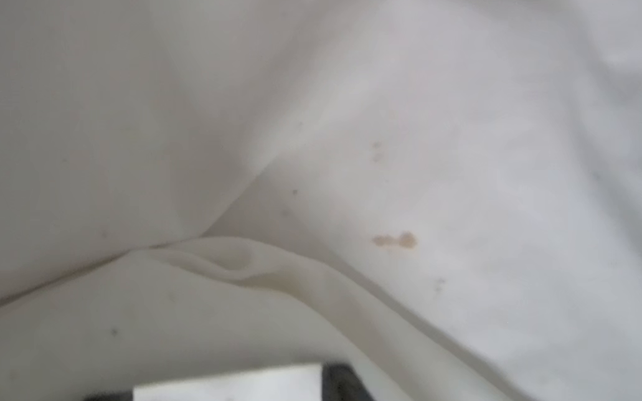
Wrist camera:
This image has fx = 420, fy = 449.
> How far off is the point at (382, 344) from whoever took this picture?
Somewhere near 0.157 m.
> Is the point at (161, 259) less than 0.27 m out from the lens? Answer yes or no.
yes
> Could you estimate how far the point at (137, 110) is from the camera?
Around 0.119 m.
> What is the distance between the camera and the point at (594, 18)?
Somewhere near 0.152 m.
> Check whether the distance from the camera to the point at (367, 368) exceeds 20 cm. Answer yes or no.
no
